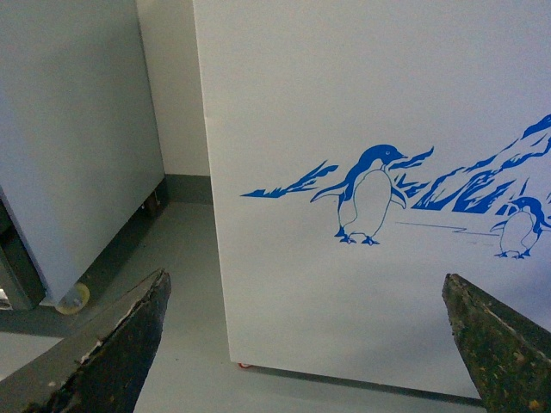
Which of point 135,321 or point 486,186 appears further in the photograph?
point 486,186

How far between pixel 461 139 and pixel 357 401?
1.511 ft

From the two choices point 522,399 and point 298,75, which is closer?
point 522,399

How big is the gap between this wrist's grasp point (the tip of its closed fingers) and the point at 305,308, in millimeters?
398

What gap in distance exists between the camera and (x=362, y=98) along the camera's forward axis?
1.068ft

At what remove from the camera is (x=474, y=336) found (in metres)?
0.085

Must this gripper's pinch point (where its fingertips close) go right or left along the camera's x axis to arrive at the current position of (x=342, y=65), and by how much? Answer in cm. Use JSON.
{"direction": "right", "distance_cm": 5.3}

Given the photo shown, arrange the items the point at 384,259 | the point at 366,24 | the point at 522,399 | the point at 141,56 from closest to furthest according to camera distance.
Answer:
the point at 522,399 → the point at 366,24 → the point at 384,259 → the point at 141,56

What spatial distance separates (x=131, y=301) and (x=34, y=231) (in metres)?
0.633

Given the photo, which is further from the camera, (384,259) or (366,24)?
(384,259)

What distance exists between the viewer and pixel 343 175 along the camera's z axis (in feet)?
1.202

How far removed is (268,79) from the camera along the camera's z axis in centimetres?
33.2

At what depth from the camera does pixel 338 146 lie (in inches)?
13.86

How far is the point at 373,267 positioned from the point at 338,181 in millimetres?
123

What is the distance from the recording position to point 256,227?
422 mm

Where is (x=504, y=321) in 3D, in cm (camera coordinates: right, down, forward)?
(5.1, 2.5, 7.6)

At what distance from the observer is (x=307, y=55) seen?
31.6 centimetres

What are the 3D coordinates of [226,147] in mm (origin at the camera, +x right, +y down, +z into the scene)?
(-53, -70, 374)

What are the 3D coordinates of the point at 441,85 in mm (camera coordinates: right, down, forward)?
(151, -115, 311)

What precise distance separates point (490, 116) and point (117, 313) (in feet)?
1.164

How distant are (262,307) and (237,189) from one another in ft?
0.636

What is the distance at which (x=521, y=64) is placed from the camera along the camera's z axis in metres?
0.294

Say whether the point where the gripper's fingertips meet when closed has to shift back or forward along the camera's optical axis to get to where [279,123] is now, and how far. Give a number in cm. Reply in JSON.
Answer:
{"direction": "forward", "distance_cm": 24.9}

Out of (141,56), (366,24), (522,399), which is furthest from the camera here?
(141,56)

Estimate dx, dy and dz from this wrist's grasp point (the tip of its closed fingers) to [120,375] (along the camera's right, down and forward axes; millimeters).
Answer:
(-43, 14, -27)

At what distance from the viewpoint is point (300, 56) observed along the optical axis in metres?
0.317

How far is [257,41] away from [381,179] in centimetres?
18.4
